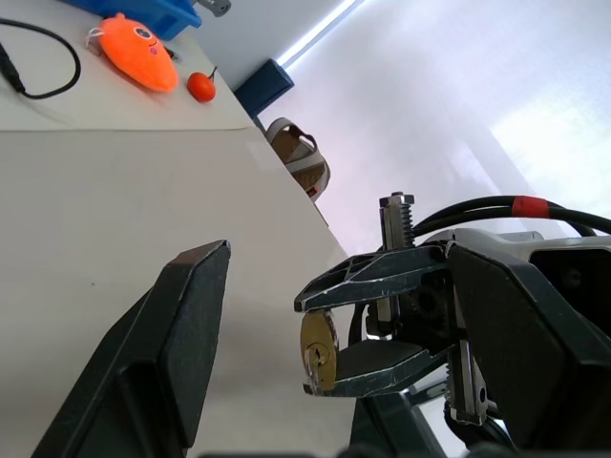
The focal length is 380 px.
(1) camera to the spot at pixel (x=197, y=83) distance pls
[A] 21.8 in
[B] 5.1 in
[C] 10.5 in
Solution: [A] 21.8 in
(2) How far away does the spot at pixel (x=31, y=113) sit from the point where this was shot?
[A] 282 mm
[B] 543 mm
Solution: [A] 282 mm
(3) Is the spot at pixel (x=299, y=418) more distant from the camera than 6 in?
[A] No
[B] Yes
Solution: [B] Yes
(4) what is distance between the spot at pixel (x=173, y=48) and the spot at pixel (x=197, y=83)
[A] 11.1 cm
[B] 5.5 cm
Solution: [A] 11.1 cm
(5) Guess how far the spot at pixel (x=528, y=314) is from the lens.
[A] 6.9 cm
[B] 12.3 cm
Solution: [A] 6.9 cm
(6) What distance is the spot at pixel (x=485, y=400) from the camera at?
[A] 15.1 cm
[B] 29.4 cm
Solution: [A] 15.1 cm
